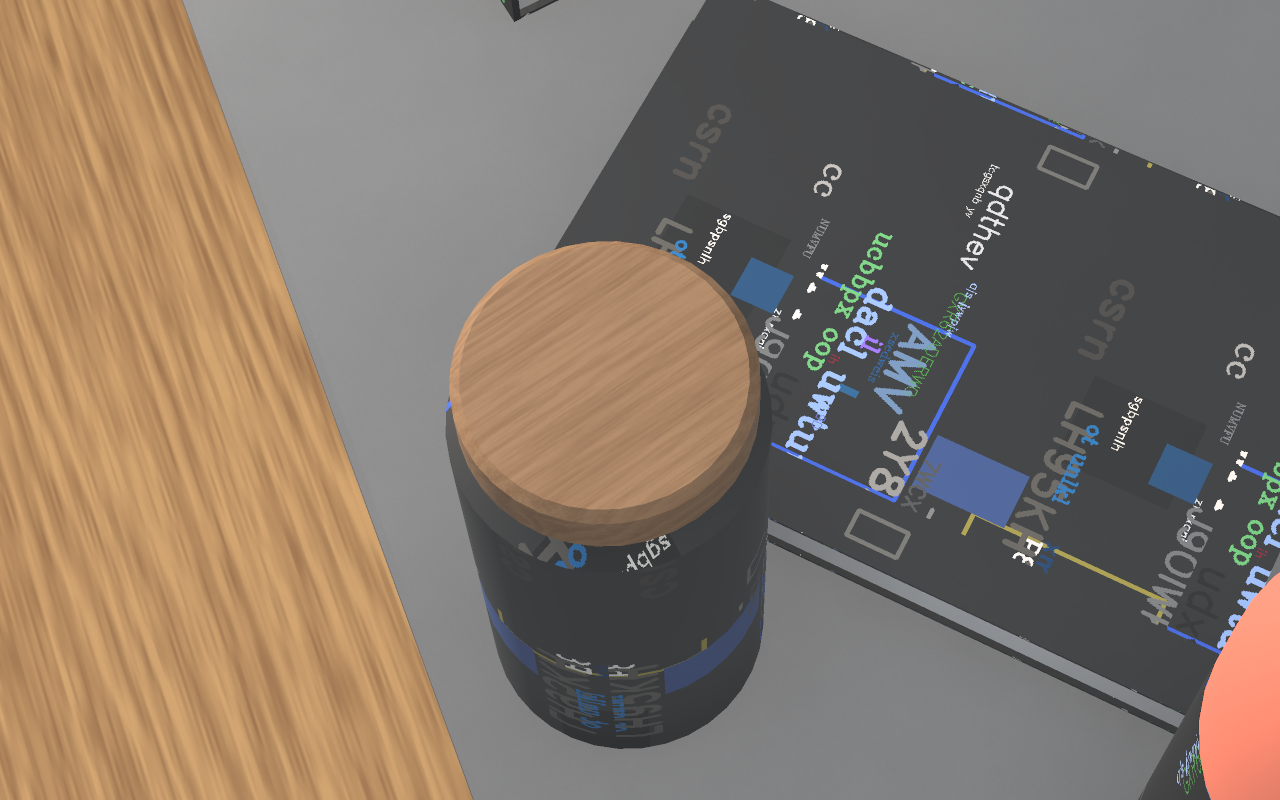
Measured from the camera, pixel [969, 579] is 576 mm away.
Compared with the jar at pixel [615, 488], pixel [917, 654] is farther from the lens by 132 mm.
In camera coordinates, pixel [658, 709] has a depth of 548 mm.
The camera sees pixel [729, 575] at a depth of 498 mm.
The z-distance from the camera to pixel [1082, 196] is 616 mm.
The vector from the jar at pixel [615, 488] to pixel [1046, 415] has a length of 171 mm.
Pixel [969, 579] and pixel [1082, 196] sit about 104 mm from each other.
In camera coordinates, pixel [438, 468] has a depth of 608 mm.
